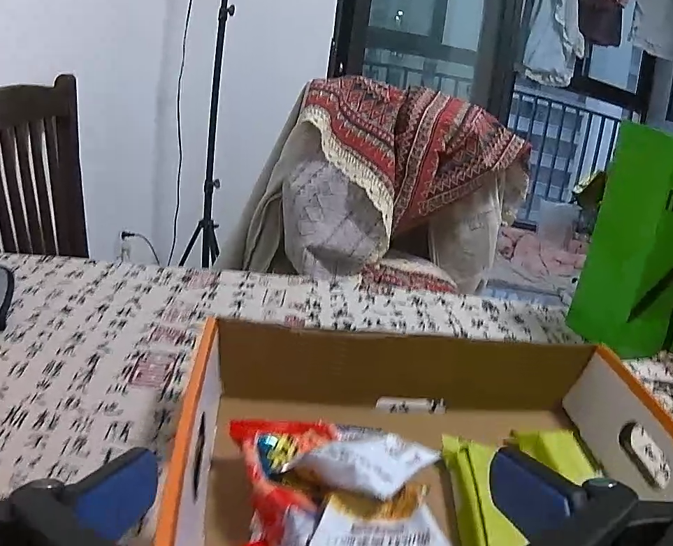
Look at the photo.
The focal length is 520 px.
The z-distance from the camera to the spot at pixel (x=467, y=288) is 131.2 centimetres.
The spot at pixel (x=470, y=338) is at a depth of 39.8 centimetres.
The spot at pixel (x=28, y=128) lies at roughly 83.3 centimetres from the camera.
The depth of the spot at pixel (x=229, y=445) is 34.3 centimetres.
